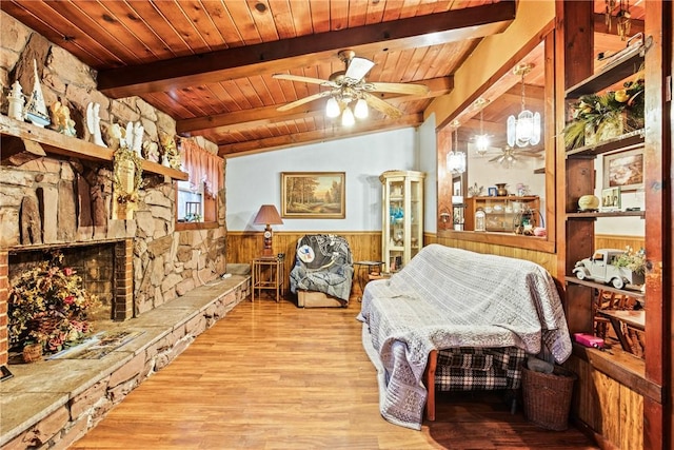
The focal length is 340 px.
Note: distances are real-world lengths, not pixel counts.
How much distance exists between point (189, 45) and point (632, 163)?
495cm

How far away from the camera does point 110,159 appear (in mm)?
2537

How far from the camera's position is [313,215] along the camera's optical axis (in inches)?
221

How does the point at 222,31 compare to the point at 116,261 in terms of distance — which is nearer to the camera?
the point at 222,31

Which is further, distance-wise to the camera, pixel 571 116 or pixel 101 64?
pixel 101 64

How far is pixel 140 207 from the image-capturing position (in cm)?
323

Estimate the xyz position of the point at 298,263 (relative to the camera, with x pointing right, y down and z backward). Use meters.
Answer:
(-0.59, 0.60, -5.16)

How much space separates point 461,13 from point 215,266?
4378 millimetres

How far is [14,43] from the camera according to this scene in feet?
6.51

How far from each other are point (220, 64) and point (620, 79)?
262 cm

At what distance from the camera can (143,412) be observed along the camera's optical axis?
2.16 metres

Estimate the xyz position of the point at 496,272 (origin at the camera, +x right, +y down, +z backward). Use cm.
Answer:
(116, 34, -245)

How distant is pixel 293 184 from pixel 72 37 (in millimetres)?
3577

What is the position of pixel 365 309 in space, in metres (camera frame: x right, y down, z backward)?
(0.31, 0.91, -3.62)

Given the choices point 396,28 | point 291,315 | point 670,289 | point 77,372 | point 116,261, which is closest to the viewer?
point 670,289

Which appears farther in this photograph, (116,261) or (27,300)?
(116,261)

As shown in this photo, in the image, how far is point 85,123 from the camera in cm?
251

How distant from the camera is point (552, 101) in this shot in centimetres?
223

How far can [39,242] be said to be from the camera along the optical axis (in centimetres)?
218

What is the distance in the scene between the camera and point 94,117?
2.56 m

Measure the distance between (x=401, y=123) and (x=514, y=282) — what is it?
3668mm

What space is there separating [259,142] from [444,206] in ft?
9.61

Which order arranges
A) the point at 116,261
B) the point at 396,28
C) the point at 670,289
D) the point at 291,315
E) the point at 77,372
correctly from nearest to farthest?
the point at 670,289
the point at 77,372
the point at 396,28
the point at 116,261
the point at 291,315
